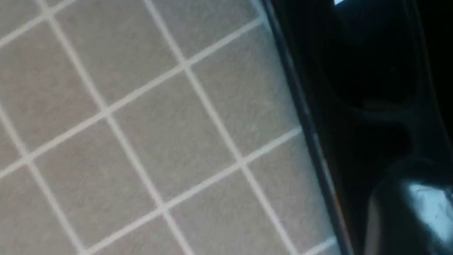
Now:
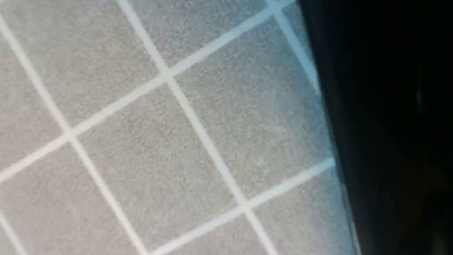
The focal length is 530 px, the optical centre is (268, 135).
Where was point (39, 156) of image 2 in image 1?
[79, 129]
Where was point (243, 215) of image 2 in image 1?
[239, 169]
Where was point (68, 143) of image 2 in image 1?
[104, 118]
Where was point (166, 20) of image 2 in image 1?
[186, 26]
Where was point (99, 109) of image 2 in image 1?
[131, 91]
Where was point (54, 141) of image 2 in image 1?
[92, 117]
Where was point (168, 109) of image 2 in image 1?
[185, 90]
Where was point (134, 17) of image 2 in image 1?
[161, 24]
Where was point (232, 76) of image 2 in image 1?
[233, 65]
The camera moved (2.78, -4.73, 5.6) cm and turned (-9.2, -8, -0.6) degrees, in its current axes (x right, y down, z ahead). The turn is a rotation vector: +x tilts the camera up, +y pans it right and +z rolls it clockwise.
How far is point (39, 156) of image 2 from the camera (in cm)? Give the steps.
Same point in image 1: (79, 129)
Lens distortion: small
Corrected for the turn = (79, 129) rotated by (9.2, 8, 0.6) degrees = (157, 43)
Parallax in x = 157 − 39 = 118 px
Pixels from centre = 157 − 268 = -111 px
Depth = (focal length × move right − pixels from centre × move ahead) / parallax = (530 × 2.78 − (-111) × 5.6) / 118 = (1473.4 − (-621.6)) / 118 = 2095 / 118 = 17.8 cm
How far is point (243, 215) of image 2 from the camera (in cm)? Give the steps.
Same point in image 1: (239, 169)
Lens distortion: small
Corrected for the turn = (239, 169) rotated by (9.2, 8, 0.6) degrees = (313, 84)
Parallax in y = 84 − 215 = -131 px
Pixels from centre = 84 − 135 = -51 px
Depth = (focal length × move down − pixels from centre × move ahead) / parallax = (530 × (-4.73) − (-51) × 5.6) / (-131) = (-2506.9 − (-285.6)) / (-131) = -2221.3 / (-131) = 17.0 cm
